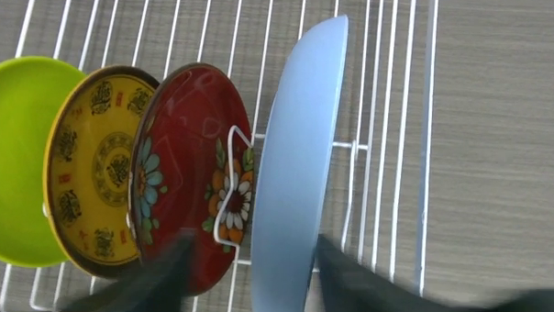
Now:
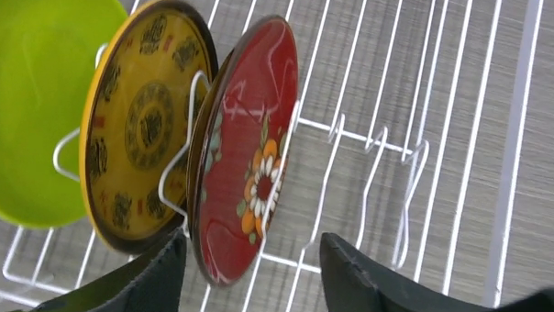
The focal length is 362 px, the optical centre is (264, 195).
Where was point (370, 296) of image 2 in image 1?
on the gripper
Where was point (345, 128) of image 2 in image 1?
hidden
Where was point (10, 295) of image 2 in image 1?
out of view
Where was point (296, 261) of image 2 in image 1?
hidden
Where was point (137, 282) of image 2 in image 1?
on the gripper
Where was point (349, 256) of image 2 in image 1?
on the gripper
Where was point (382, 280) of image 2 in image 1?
on the gripper
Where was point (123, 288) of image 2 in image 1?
on the gripper
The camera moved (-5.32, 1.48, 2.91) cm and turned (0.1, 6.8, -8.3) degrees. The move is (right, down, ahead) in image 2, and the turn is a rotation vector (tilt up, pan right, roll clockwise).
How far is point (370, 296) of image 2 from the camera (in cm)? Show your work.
Match in image 1: it moves with the camera, so can't triangulate
Depth by eye ≈ 8.4 cm
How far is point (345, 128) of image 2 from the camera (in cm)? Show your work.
Match in image 1: hidden, so can't triangulate
Depth by eye ≈ 31.0 cm
